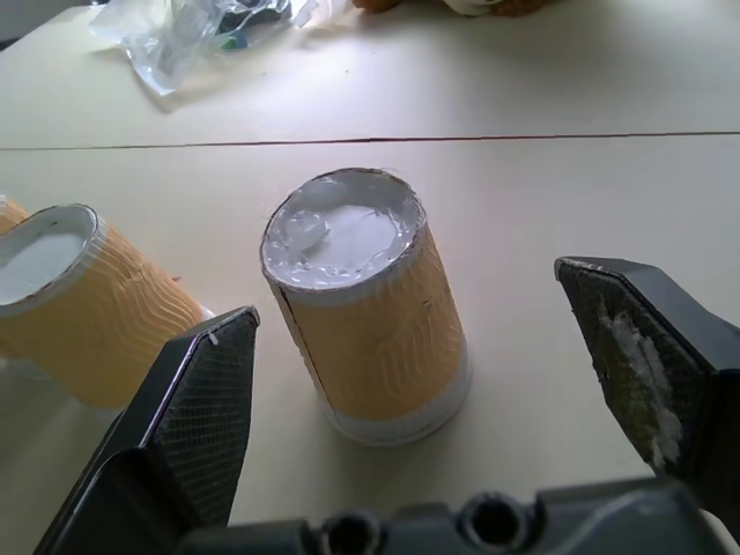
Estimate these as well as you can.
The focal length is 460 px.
(1) What depth does the camera see the point at [372, 63] at (centimetres)?
Solution: about 41.5 centimetres
(2) how far apart the point at [288, 37] and the point at [238, 72]
Answer in centimetres.
Solution: about 7.9 centimetres
(3) From the camera, how far is the point at [631, 363] (centimetres)?
Solution: about 7.3 centimetres
(4) How much distance separates the camera from the point at [355, 389] (centimetres)?
Solution: about 15.7 centimetres
